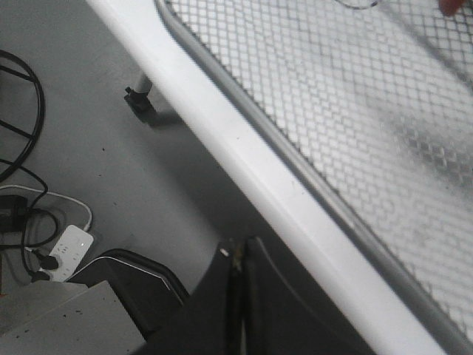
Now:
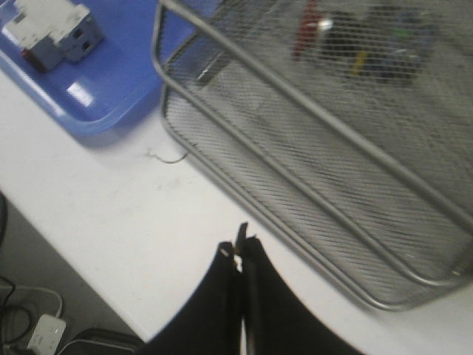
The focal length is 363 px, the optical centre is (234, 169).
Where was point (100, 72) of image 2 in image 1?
out of view
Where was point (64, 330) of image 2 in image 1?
[91, 245]
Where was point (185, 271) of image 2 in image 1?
[375, 161]
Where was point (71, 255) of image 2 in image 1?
[203, 108]
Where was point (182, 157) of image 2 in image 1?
[380, 2]
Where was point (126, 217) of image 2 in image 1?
[289, 70]
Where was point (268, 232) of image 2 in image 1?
out of view
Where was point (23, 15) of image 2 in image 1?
out of view
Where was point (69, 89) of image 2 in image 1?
out of view
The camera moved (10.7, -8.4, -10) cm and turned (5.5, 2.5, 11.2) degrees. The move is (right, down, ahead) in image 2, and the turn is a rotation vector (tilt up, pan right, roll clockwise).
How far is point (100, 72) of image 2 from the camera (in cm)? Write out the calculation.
Match in image 1: out of view, so can't triangulate
Depth: about 37.4 cm
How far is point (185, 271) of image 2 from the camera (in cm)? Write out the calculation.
Match in image 1: (375, 161)
Lens distortion: small
Corrected for the turn = (375, 161) rotated by (-5.5, -2.5, -11.2) degrees = (356, 170)
Shift in x = 356 - 185 = 171 px
Pixels from centre = 356 - 234 = 122 px
Depth = (focal length * move right - pixels from centre * move ahead) / shift = (363 * 10.7 - 122 * (-10)) / 171 = (3884.1 - (-1220)) / 171 = 5104.1 / 171 = 29.8 cm
